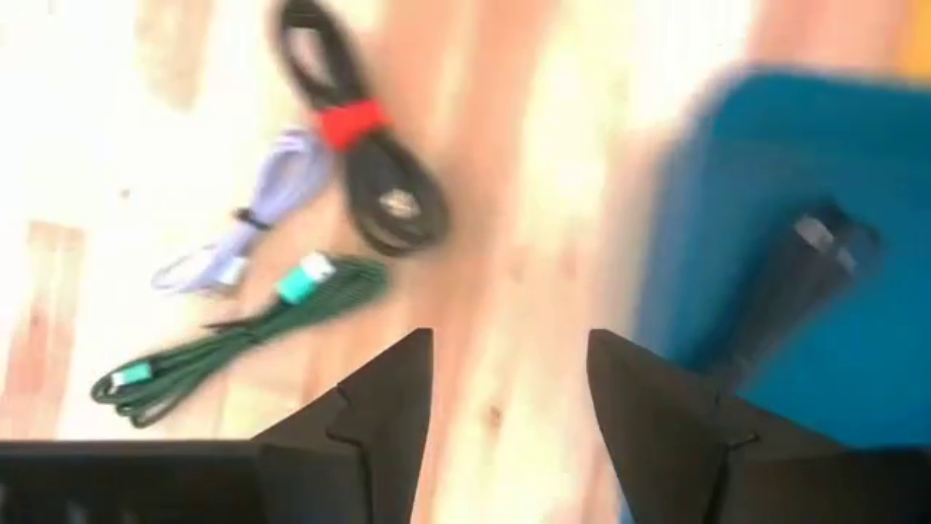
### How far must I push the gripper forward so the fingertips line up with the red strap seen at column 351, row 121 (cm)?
12.8 cm

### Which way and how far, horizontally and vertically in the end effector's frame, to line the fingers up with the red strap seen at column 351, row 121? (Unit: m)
0.064 m to the left, then 0.042 m up

